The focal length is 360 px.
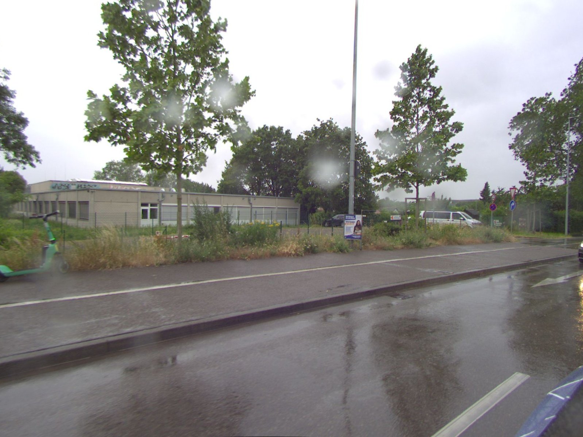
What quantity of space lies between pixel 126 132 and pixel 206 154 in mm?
2282

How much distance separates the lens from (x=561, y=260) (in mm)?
13845

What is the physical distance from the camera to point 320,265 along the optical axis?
945 centimetres

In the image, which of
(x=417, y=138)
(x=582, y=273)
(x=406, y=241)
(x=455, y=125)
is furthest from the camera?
(x=417, y=138)

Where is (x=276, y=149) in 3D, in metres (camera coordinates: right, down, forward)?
(-2.85, -11.94, 64.30)

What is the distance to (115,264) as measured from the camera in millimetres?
7778

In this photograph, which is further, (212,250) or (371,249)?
(371,249)

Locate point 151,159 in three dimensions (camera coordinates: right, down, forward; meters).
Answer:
(-3.89, -1.57, 9.77)

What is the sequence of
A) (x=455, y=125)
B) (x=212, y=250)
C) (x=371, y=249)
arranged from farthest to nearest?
(x=455, y=125)
(x=371, y=249)
(x=212, y=250)

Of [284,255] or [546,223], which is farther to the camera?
[546,223]

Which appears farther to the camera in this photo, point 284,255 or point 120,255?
point 284,255

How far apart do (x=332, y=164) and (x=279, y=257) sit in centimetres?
4275

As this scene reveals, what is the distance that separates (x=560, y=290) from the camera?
794 centimetres

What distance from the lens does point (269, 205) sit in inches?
2031

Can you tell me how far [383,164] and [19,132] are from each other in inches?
1037

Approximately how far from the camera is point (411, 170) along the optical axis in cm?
1672

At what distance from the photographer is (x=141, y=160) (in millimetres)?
8824

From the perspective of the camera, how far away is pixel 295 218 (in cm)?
5567

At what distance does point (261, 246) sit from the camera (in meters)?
10.7

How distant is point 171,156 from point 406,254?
8.16 metres

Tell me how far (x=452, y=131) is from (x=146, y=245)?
14.9 metres

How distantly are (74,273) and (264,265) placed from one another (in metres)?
4.18

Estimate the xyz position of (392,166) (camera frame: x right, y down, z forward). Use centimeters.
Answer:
(468, -233, 1714)
